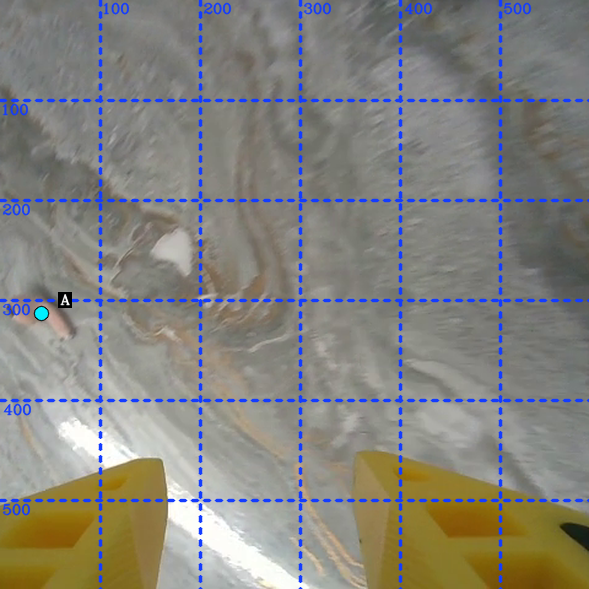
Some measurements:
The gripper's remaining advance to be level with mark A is 13 cm.
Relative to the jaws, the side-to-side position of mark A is 10 cm to the left.
